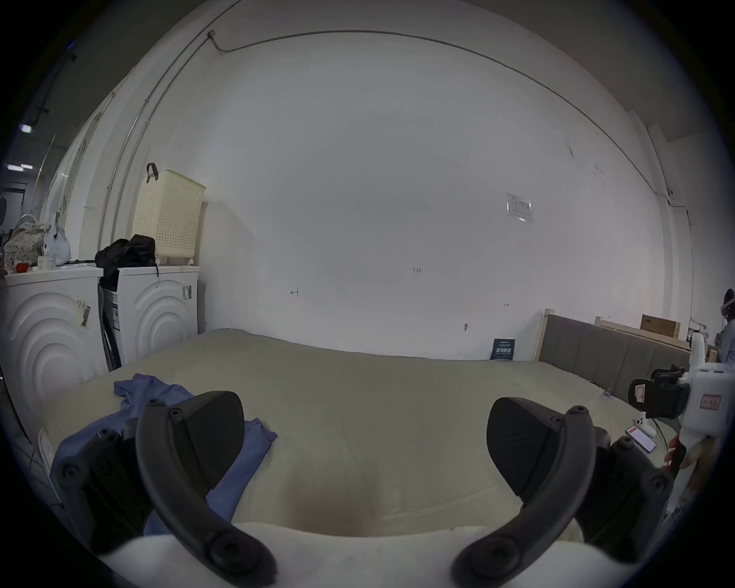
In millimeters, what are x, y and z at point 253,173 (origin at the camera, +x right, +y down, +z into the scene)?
(-692, -736, 1066)

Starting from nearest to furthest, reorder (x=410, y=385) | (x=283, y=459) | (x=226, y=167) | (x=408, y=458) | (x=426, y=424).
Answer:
(x=283, y=459), (x=408, y=458), (x=426, y=424), (x=410, y=385), (x=226, y=167)

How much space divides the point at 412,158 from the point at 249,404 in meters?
1.371

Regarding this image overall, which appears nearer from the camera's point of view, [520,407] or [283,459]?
[520,407]

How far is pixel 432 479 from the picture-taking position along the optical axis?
329 mm

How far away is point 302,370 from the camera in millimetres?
790

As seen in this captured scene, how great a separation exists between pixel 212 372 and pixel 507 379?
3.974 feet

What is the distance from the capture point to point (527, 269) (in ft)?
3.759

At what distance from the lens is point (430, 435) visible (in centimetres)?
47.9

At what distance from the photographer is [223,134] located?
40.34 inches

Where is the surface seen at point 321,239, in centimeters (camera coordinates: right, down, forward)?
(-24.5, -29.7, 111.1)

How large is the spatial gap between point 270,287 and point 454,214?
110.8cm

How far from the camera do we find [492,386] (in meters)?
0.768

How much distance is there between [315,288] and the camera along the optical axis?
3.715ft

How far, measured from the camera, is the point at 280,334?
114.9 centimetres

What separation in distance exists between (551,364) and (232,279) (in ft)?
6.462

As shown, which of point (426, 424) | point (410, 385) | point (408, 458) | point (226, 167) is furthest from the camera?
point (226, 167)

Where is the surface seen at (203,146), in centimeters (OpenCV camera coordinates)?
(-119.8, -107.9, 102.4)

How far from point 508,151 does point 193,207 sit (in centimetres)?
205.3

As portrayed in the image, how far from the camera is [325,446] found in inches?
15.99

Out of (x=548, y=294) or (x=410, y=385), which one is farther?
(x=548, y=294)

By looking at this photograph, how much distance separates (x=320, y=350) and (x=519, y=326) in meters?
1.228

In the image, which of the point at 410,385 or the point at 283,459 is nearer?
the point at 283,459
